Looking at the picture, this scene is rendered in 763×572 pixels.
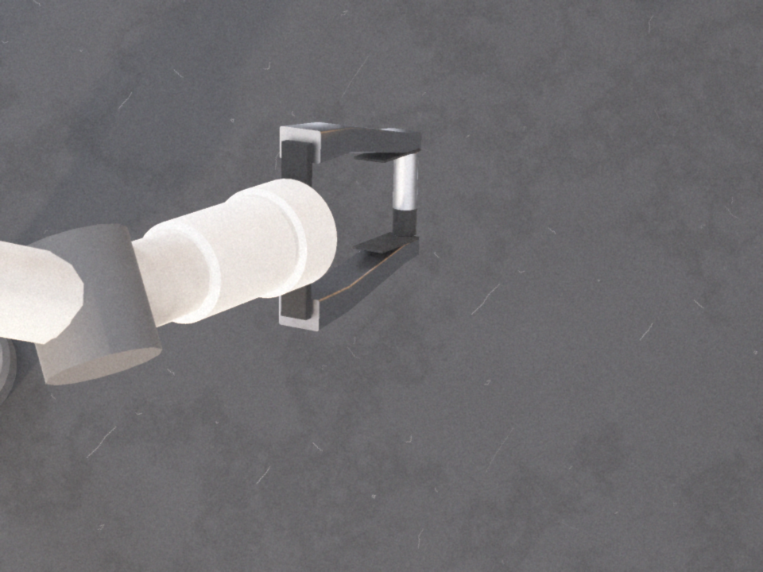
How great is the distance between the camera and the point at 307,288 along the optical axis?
1.184m

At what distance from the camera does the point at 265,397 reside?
1395 mm

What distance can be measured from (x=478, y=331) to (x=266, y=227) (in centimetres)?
31.6

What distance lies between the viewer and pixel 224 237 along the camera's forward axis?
3.571 ft

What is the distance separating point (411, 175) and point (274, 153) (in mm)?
177

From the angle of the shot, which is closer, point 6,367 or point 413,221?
point 413,221

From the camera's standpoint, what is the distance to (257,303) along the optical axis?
1.405m

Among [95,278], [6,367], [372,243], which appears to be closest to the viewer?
[95,278]

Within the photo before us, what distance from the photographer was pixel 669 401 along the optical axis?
1396mm

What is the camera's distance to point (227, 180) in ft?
4.656

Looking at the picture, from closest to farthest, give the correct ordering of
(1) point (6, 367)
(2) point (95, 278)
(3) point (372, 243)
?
(2) point (95, 278), (3) point (372, 243), (1) point (6, 367)

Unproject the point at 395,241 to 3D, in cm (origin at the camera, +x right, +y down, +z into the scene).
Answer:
(0.8, -2.6, 126.9)

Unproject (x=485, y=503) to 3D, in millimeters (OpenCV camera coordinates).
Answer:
(66, 138, 1384)

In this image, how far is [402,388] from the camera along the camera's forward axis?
1.397m

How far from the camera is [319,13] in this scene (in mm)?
1439

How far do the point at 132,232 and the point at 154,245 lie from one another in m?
0.358

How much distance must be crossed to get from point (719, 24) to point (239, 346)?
382mm

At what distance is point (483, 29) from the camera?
143.8cm

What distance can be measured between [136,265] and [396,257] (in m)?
0.263

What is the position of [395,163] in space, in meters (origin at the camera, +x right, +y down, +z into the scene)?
(0.008, -0.072, 1.271)

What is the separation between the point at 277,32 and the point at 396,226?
22.0cm

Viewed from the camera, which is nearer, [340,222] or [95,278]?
[95,278]
